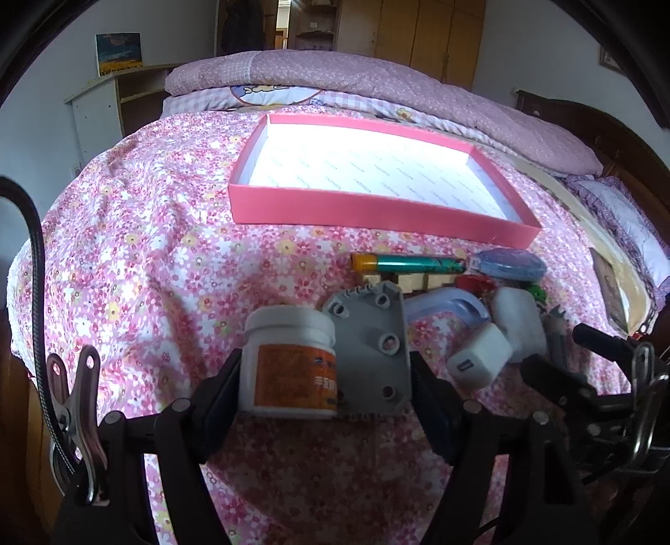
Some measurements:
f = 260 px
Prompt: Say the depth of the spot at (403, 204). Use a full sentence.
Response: The camera sees the spot at (403, 204) at a depth of 6.4 inches.

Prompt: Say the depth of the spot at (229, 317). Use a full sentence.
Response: The camera sees the spot at (229, 317) at a depth of 5.3 inches.

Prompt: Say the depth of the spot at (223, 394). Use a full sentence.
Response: The camera sees the spot at (223, 394) at a depth of 3.1 inches.

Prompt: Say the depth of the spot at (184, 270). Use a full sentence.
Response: The camera sees the spot at (184, 270) at a depth of 5.7 inches.

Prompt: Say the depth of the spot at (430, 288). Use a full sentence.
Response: The camera sees the spot at (430, 288) at a depth of 5.9 inches.

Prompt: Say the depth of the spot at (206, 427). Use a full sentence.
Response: The camera sees the spot at (206, 427) at a depth of 2.6 inches.

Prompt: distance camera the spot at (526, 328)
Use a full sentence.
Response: The z-distance from the camera to the spot at (526, 328) is 5.1 inches.

